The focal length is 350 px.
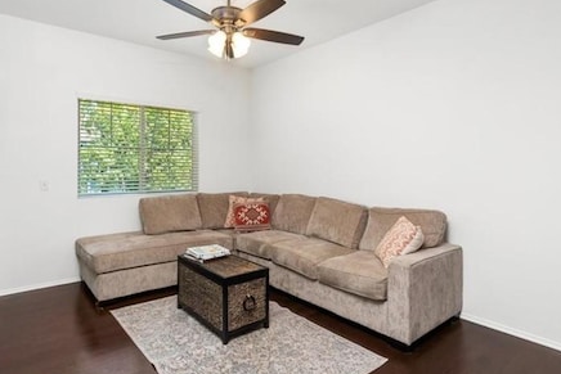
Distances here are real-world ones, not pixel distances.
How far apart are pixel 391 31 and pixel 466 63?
85cm

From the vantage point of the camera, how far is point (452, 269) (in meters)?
3.00

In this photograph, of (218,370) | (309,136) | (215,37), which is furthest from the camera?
(309,136)

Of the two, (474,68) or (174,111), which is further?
(174,111)

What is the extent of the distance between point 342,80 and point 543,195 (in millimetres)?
2231

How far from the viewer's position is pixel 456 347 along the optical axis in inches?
105

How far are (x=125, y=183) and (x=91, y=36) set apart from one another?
5.67 feet

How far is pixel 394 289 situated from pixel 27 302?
3.23 metres

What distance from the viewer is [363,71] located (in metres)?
3.84

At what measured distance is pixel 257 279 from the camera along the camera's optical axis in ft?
9.03

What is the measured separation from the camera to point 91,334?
8.64 feet

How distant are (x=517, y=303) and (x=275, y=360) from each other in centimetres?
194

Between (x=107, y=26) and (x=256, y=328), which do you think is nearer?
(x=256, y=328)

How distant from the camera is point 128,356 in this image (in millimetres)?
2367

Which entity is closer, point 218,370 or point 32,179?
point 218,370

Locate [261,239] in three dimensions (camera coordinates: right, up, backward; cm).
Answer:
(-22, -56, -382)

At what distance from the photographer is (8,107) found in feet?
10.8

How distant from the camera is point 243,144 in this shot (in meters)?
5.35

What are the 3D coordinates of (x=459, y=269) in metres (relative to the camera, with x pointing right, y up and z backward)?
(1.51, -0.69, -3.12)

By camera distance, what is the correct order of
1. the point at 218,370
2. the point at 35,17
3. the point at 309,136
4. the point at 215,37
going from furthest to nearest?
the point at 309,136 → the point at 35,17 → the point at 215,37 → the point at 218,370

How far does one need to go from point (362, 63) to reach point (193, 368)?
331 cm

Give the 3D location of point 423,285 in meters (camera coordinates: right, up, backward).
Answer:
(1.03, -0.71, -2.66)

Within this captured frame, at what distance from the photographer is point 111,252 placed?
318 cm
